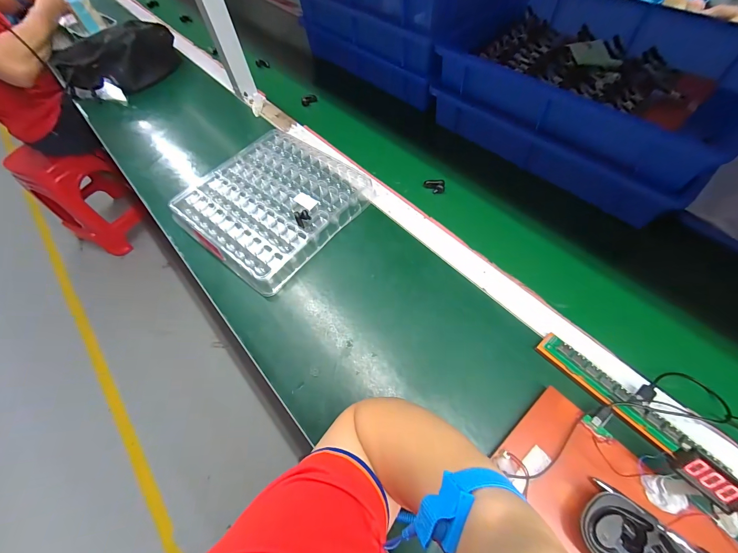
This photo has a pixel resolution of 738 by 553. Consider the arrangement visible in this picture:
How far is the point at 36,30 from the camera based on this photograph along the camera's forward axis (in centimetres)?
83.4

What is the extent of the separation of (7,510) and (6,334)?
1.026 metres

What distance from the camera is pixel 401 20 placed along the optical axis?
1.791 feet

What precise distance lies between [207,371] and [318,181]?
1.029 metres

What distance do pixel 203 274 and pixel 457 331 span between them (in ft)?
1.283

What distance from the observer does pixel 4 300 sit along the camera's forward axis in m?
1.689

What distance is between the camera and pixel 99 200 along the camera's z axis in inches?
59.45

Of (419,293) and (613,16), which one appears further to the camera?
(613,16)

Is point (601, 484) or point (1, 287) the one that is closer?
point (601, 484)

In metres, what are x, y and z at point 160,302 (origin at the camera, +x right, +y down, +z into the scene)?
(-0.864, 0.108, 1.295)

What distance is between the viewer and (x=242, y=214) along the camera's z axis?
523 millimetres

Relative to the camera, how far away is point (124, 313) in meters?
1.248

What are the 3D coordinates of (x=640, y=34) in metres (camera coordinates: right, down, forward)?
(0.436, -0.388, 0.501)

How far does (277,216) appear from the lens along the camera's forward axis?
0.501 m

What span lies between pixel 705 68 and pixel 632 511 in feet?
2.014

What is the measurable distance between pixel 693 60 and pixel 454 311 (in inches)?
20.84

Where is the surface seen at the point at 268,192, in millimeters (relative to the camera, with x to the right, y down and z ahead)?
(-175, -145, 541)

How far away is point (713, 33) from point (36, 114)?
1747 millimetres

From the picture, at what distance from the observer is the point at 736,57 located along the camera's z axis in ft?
1.448

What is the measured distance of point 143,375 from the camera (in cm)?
116.9

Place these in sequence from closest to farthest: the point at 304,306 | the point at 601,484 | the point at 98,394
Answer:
the point at 601,484 < the point at 304,306 < the point at 98,394

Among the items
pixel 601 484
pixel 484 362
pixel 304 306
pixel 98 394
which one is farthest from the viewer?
pixel 98 394

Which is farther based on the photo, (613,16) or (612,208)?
(613,16)
